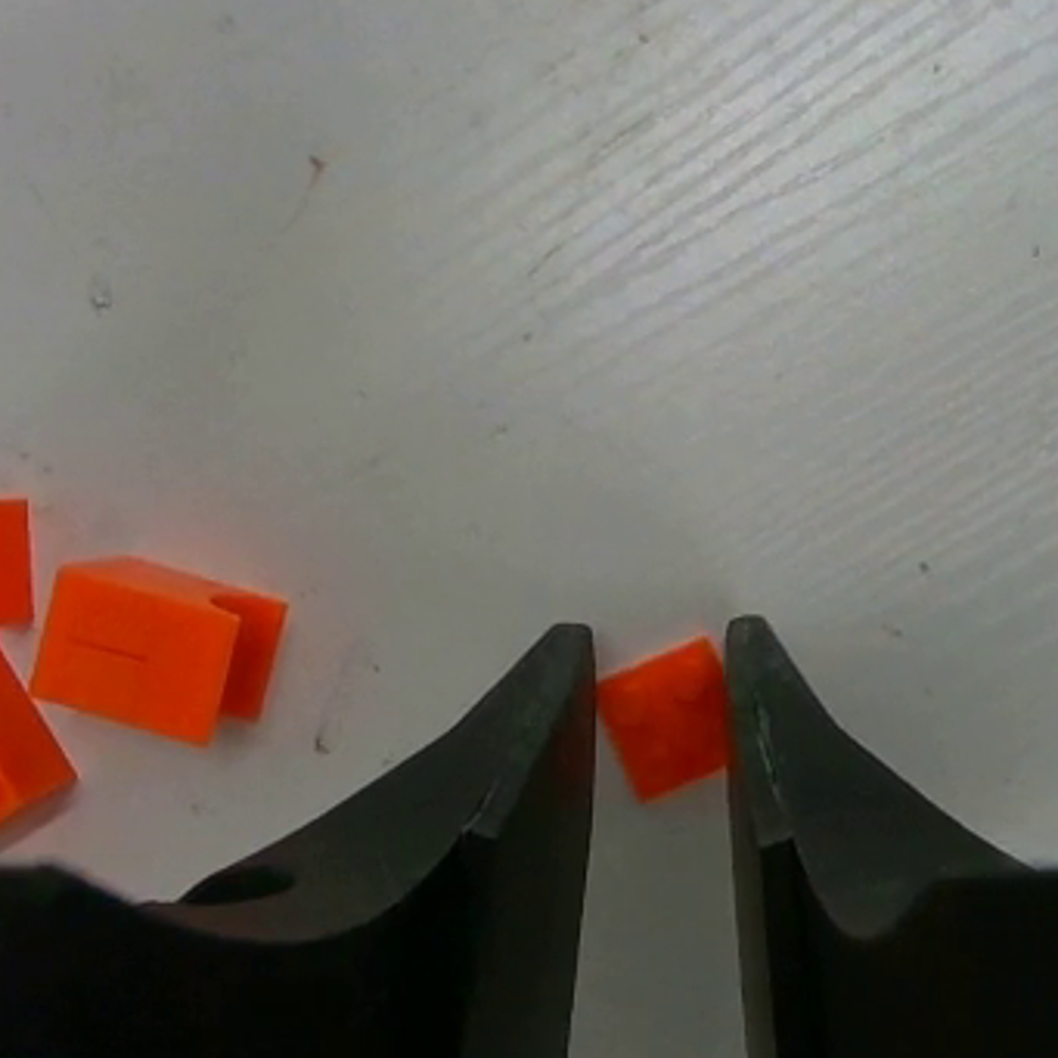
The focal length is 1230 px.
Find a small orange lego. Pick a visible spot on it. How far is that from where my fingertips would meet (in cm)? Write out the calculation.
Where the fingertips would meet: pixel (661, 648), depth ≈ 14.9 cm
Small orange lego: pixel (659, 705), depth ≈ 15.4 cm
Ahead = object depth - fingertip depth = 15.4 - 14.9 = 0.5 cm
Right of the fingertips ≈ 0.0 cm
Down from the fingertips ≈ 0.8 cm
Total distance = √(ahead² + right² + down²) = √(0.5² + 0.0² + 0.8²) = 0.9 cm
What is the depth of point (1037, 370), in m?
0.152
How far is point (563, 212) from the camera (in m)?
0.154
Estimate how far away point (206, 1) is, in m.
0.155
